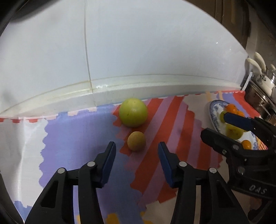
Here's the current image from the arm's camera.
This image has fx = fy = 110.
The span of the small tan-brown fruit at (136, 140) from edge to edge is 3 centimeters.
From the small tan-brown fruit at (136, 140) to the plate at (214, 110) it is 22 centimeters.
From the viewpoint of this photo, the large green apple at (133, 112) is 16 centimeters away.
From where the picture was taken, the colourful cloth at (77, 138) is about 16 centimeters away.
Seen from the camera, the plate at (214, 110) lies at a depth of 22 centimeters.
